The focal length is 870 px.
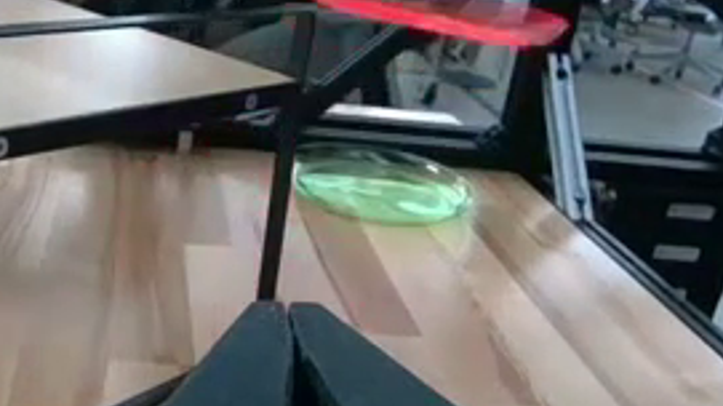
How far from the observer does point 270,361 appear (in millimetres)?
85

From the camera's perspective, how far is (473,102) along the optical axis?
88.3cm

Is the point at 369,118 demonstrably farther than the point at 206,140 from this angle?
Yes

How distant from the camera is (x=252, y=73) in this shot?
394mm

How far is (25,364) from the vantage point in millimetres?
402

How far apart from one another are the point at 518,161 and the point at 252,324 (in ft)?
2.433

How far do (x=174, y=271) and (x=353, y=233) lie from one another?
153 millimetres

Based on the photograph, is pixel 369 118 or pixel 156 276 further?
pixel 369 118

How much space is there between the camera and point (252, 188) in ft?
2.223

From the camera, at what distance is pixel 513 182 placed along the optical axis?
2.633ft

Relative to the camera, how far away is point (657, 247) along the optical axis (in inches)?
34.02

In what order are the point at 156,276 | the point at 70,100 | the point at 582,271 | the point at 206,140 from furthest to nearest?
the point at 206,140 > the point at 582,271 > the point at 156,276 > the point at 70,100

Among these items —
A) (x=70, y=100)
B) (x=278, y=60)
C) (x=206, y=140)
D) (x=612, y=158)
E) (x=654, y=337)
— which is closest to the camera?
(x=70, y=100)

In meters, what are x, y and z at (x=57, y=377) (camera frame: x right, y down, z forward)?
(-0.146, 0.084, 0.399)

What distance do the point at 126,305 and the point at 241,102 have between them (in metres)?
0.164

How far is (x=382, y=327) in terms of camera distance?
51.3cm

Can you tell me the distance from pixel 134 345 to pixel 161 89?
6.33 inches

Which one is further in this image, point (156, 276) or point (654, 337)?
point (654, 337)

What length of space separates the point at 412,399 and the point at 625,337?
0.508 metres

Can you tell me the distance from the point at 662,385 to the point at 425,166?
12.88 inches

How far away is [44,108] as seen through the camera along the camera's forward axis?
0.295 m

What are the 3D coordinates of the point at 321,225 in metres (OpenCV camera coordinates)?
(-0.031, 0.016, 0.633)

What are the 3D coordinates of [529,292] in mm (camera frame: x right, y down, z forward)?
(107, 59, 595)
